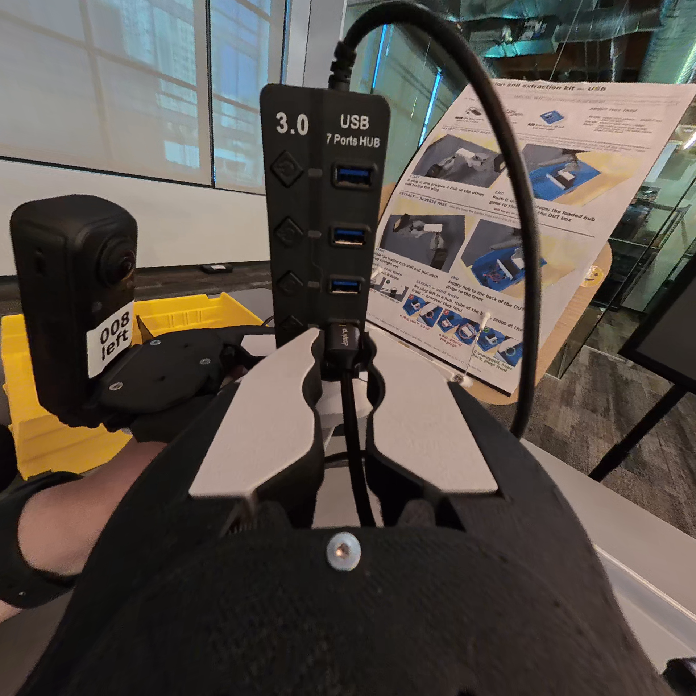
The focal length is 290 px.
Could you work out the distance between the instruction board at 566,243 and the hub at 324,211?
35.3 cm
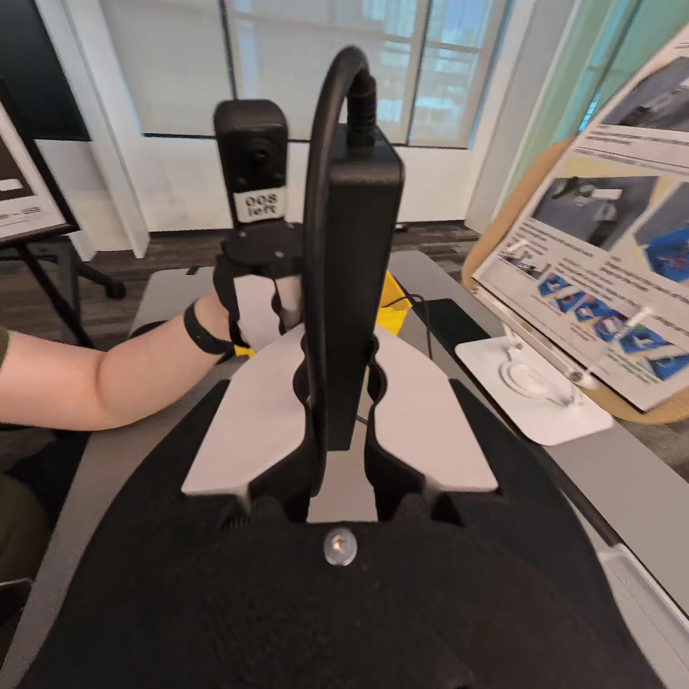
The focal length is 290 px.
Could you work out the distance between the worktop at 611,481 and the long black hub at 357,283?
50.2 cm
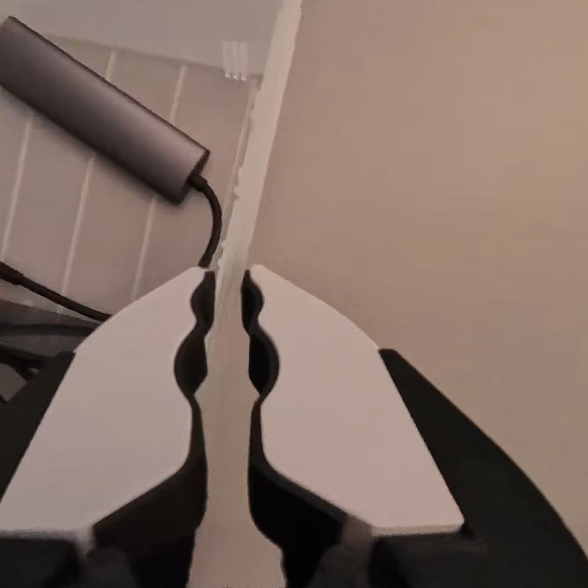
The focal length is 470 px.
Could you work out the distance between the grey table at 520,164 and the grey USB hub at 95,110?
19.2 cm
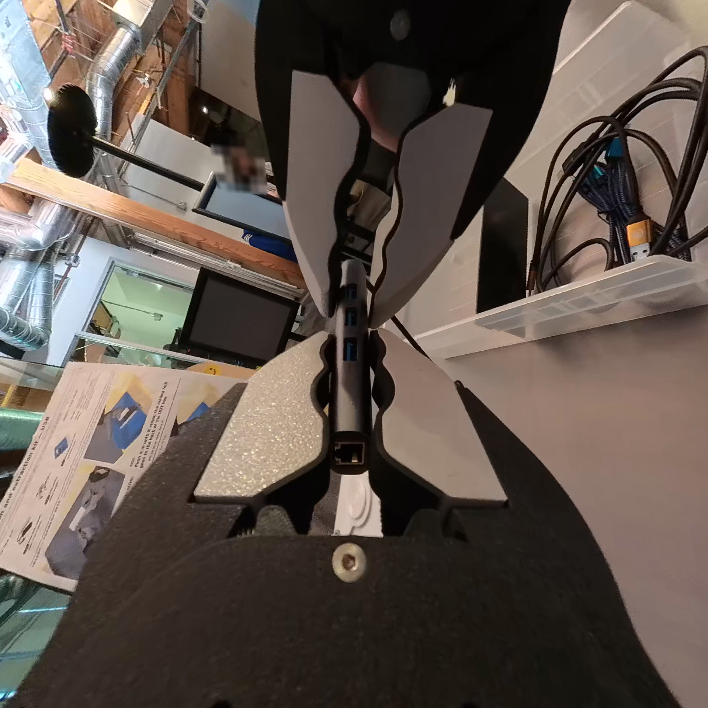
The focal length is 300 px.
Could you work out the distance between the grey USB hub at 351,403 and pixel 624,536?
25.8 cm
